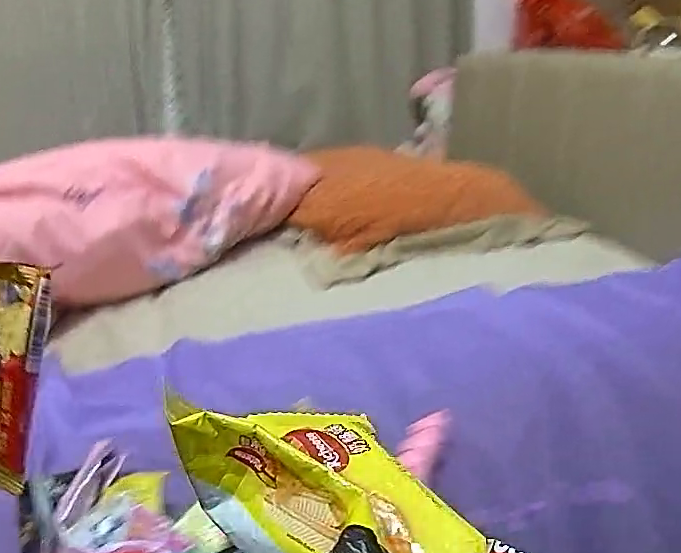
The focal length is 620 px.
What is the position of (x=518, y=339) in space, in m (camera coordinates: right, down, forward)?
(0.185, 0.063, 0.626)

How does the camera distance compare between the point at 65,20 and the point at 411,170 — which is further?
the point at 65,20

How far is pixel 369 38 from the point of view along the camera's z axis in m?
2.167

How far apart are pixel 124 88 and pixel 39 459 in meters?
1.766

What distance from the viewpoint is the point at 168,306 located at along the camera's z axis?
818mm

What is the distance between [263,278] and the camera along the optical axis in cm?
88.1

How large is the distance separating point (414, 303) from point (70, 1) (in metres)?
1.767

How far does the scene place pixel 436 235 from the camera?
93.1cm

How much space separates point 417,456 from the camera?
1.373 feet

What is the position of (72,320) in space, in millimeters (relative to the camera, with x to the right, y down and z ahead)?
(-368, 44, 794)

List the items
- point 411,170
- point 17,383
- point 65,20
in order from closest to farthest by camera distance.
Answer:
point 17,383 < point 411,170 < point 65,20

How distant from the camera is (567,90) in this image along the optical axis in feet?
3.592

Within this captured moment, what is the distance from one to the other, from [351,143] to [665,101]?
151.3cm

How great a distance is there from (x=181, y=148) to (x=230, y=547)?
741 mm

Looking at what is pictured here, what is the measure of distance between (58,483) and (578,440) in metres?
0.409

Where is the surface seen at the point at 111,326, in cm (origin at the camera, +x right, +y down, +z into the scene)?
(-29.6, 5.3, 76.2)

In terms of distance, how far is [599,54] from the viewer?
1.024m

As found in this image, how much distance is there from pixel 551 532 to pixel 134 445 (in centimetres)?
34.5

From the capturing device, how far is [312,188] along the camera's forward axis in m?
1.098

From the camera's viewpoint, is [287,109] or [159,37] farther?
[287,109]

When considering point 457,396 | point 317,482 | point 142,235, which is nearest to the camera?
point 317,482

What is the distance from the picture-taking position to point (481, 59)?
1413mm

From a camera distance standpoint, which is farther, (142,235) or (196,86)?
(196,86)
